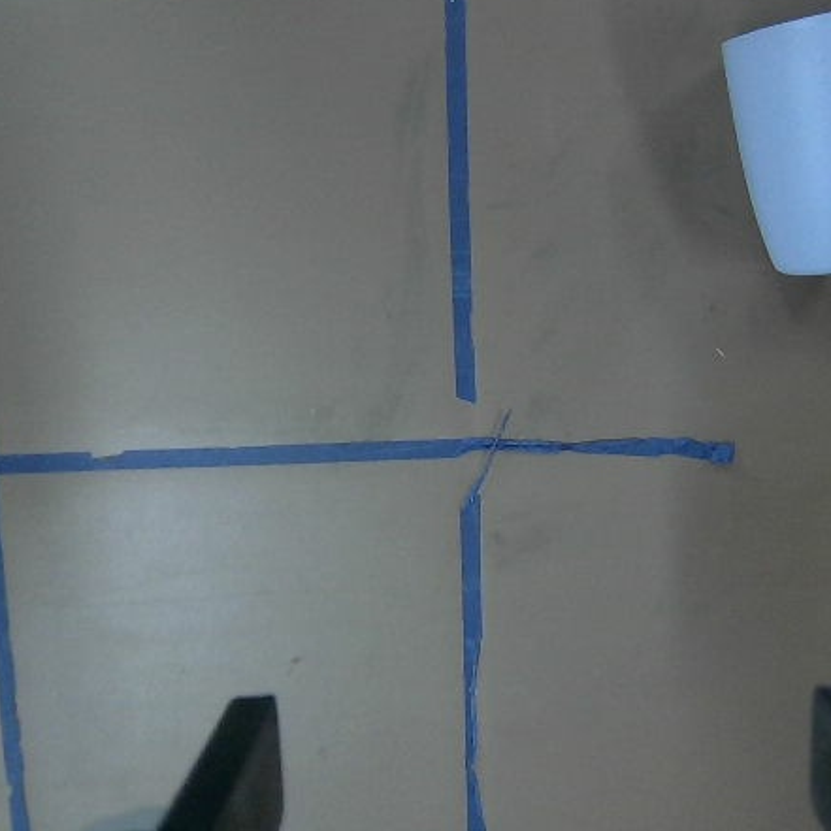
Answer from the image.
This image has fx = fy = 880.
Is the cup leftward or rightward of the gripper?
right

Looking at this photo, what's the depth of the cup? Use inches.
14.1

